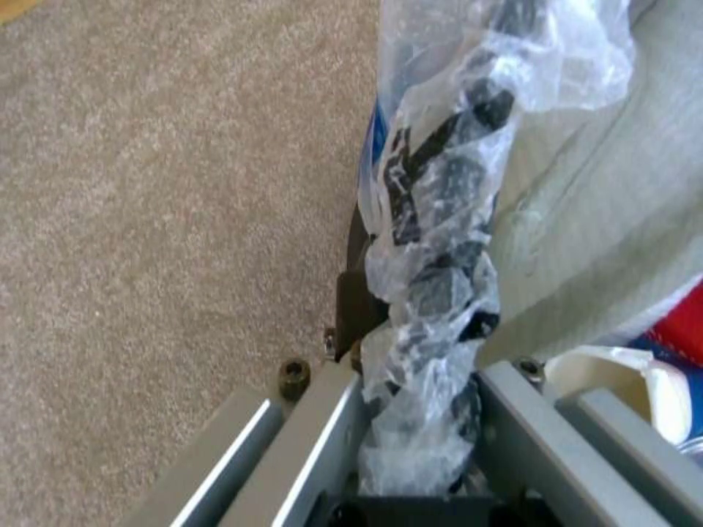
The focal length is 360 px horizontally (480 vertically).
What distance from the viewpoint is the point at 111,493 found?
32.1cm

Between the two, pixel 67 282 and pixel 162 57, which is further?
pixel 162 57

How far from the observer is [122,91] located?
36.7 centimetres

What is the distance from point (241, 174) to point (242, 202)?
2.2 centimetres

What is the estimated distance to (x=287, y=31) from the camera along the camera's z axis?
39.1 centimetres

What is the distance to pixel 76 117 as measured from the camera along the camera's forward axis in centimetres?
36.0

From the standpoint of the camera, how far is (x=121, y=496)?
0.321 m

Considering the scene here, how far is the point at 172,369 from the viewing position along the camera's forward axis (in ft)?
1.113

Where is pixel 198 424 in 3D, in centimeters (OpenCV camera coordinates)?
(-14.3, 11.1, 33.4)

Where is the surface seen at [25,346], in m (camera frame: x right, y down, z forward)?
(-0.305, 0.055, 0.330)

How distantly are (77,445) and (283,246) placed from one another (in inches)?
9.23

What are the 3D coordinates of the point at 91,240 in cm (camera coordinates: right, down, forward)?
(-25.5, -2.1, 34.7)

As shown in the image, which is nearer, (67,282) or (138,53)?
(67,282)

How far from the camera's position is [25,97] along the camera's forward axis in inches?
14.10

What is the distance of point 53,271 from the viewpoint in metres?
0.340

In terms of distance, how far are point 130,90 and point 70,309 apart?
0.177 meters

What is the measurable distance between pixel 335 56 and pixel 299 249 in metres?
0.169

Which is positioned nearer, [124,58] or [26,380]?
[26,380]

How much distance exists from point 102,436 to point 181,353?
88mm

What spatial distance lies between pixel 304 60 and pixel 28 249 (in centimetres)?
31.1

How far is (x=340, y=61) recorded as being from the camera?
39.1 centimetres
